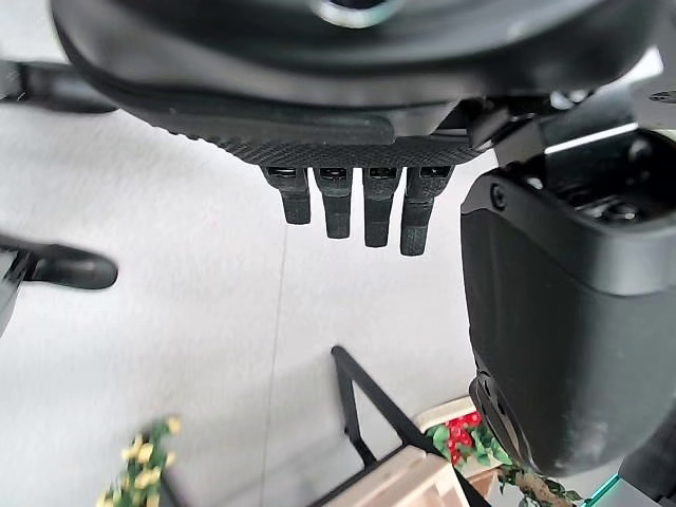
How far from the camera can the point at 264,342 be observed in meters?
0.71

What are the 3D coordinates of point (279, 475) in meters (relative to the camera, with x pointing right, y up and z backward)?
(-0.193, -0.547, -0.832)

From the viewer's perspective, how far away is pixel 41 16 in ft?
1.37

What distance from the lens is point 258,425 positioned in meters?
0.76

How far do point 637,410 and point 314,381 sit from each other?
31.77 inches

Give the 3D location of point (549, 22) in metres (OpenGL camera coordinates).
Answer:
(0.025, 0.031, -0.041)

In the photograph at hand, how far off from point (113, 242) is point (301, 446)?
655mm

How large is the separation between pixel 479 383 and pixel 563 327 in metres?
0.05

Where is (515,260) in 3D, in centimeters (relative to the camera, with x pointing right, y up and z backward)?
(3.4, 0.1, -6.7)

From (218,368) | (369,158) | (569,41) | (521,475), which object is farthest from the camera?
(521,475)

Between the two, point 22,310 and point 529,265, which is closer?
point 529,265

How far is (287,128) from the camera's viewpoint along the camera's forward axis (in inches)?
2.38

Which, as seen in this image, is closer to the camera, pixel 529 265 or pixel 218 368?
pixel 529 265

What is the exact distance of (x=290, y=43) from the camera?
0.04 meters

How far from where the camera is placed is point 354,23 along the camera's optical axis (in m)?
0.04

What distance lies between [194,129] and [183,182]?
1.843 feet

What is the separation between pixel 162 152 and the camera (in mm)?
522

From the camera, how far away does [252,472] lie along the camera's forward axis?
30.92 inches

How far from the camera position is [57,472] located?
57.1 cm

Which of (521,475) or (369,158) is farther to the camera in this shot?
(521,475)

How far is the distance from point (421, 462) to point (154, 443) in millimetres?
488

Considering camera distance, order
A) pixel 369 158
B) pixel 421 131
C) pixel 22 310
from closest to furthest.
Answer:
pixel 421 131 → pixel 369 158 → pixel 22 310

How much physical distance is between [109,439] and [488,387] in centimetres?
76.8
